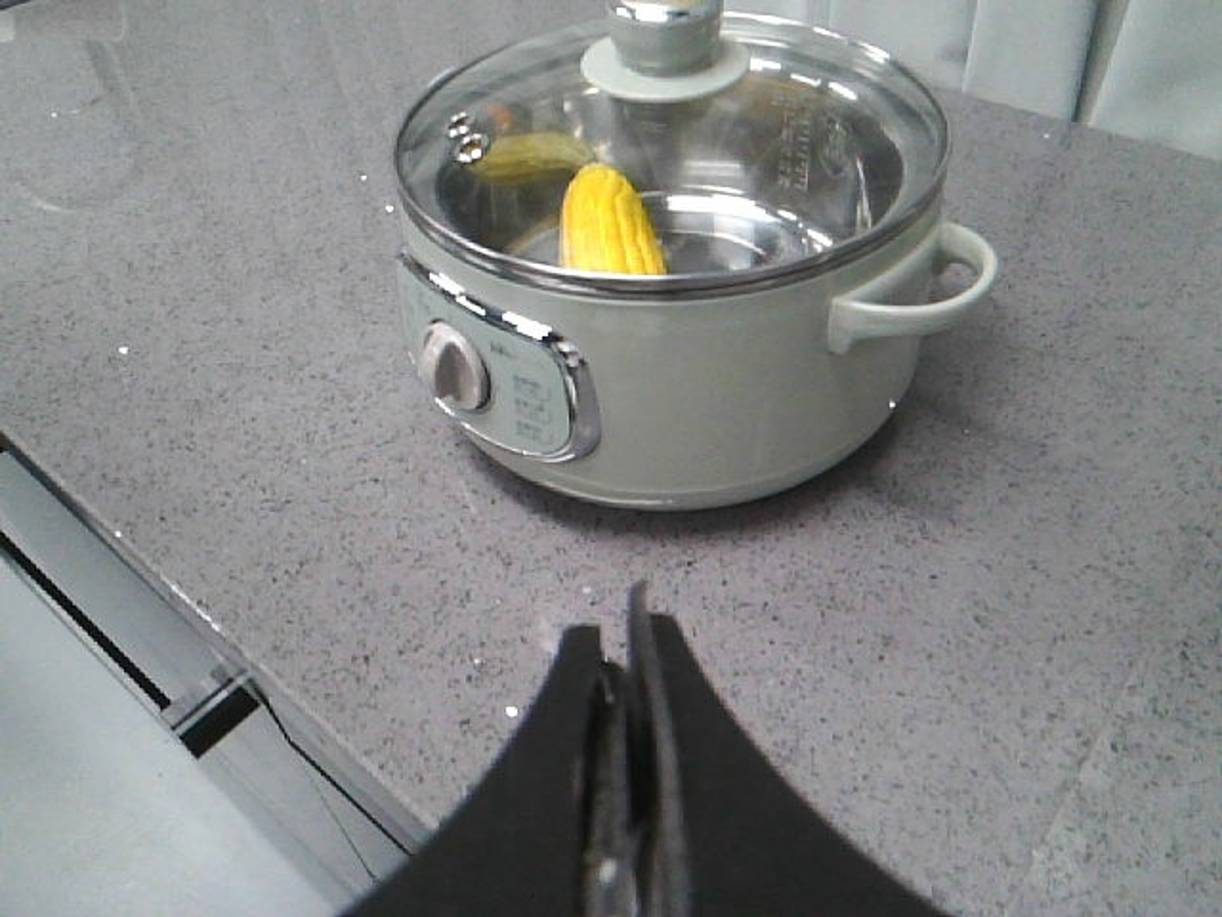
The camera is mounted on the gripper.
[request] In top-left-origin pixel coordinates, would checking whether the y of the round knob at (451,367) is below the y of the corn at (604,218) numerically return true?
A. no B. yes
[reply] A
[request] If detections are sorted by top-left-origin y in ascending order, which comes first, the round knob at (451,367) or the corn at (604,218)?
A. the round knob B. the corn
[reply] B
